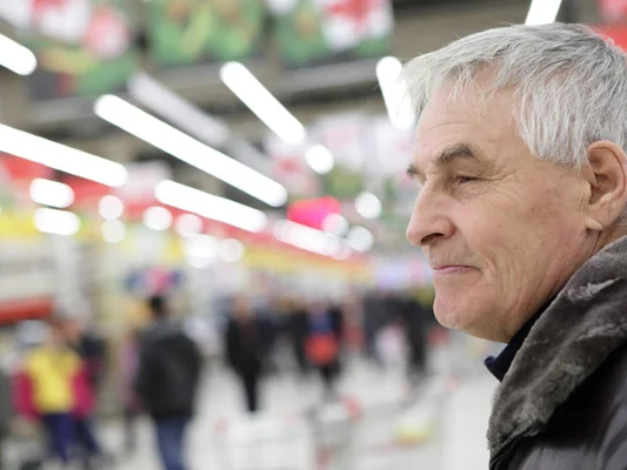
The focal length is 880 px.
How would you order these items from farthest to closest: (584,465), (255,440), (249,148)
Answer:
(249,148) → (255,440) → (584,465)

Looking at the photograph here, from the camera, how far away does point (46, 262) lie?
21.9 metres

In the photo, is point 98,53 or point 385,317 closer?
point 98,53

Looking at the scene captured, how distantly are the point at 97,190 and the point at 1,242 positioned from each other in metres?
7.42

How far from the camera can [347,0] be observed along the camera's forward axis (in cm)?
723

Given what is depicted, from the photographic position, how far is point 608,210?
1.19m

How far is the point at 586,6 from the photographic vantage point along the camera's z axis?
9.92m

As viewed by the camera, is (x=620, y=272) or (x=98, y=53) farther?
(x=98, y=53)

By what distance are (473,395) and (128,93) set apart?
24.3ft

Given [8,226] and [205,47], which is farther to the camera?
[8,226]

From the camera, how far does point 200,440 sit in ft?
35.1

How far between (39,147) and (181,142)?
2018 millimetres

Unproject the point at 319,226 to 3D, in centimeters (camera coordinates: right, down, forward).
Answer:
(9, -14, 1380)

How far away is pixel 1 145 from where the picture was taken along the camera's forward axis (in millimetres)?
11604

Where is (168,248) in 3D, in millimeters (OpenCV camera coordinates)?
(-3663, 343, 22346)

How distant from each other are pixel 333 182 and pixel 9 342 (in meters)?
7.29

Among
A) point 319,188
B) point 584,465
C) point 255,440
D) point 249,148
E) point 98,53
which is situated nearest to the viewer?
point 584,465

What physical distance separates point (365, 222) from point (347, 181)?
11.6 m

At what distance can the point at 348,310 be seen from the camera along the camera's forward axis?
22953 millimetres

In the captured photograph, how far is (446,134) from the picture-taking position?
1238 millimetres

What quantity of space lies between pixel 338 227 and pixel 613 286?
86.0ft

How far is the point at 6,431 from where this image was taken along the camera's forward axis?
318 inches

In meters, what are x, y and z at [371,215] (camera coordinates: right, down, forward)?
(1.63, -0.55, 24.98)
